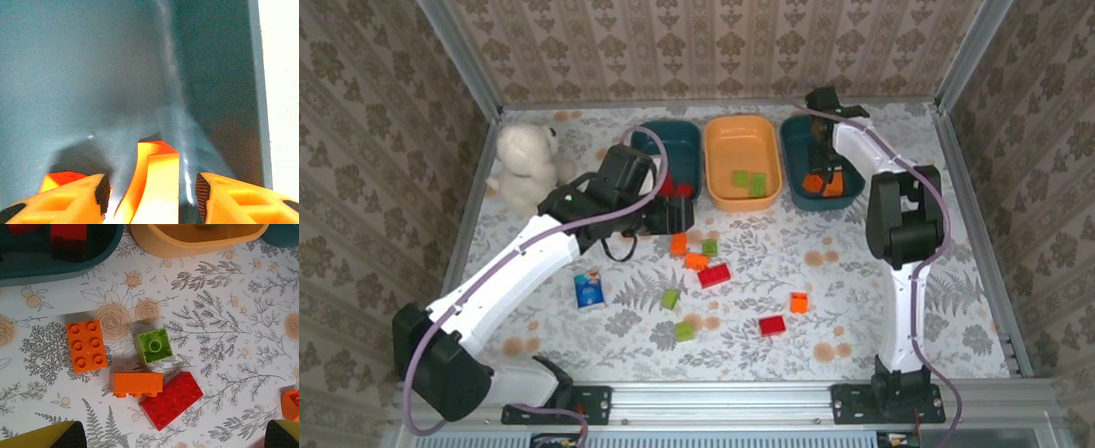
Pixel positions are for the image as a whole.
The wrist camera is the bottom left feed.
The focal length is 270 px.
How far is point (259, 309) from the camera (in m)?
0.363
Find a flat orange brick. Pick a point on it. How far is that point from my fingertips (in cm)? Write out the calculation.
Where the fingertips would meet: pixel (175, 432), depth ≈ 9.4 cm
Flat orange brick: pixel (137, 384), depth ≈ 25.8 cm
Ahead = object depth − fingertip depth = 25.8 − 9.4 = 16.4 cm
Right of the fingertips ≈ -3.3 cm
Down from the fingertips ≈ 1.3 cm
Distance = √(ahead² + right² + down²) = √(16.4² + (-3.3)² + 1.3²) = 16.8 cm
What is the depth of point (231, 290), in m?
0.349
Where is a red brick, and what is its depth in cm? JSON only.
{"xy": [169, 400], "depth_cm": 28.2}
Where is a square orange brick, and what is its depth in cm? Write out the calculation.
Pixel: (87, 346)
Edge pixels: (82, 322), (91, 370)
Size in pixels = √((91 − 82)² + (370 − 322)²) = 49 px
Real size ≈ 4.7 cm
Depth = focal length × real size / size in pixels = 270 × 4.7 / 49 = 25.9 cm
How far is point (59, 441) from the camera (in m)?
0.075
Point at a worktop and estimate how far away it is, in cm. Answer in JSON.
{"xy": [237, 328], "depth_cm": 34.7}
